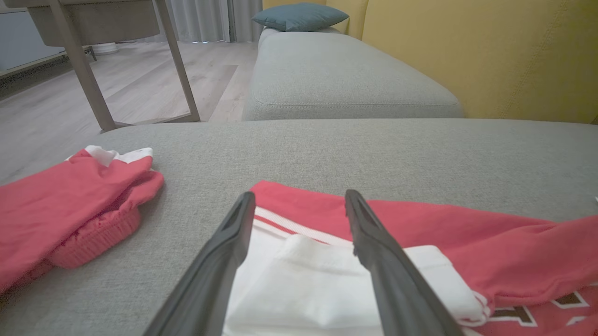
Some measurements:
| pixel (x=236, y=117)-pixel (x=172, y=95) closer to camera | pixel (x=236, y=117) |
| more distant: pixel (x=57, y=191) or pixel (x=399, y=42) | pixel (x=399, y=42) |
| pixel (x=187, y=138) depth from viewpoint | 12.3 inches |
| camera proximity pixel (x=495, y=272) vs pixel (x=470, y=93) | pixel (x=495, y=272) |
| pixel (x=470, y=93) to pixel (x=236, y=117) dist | 40.5 inches |
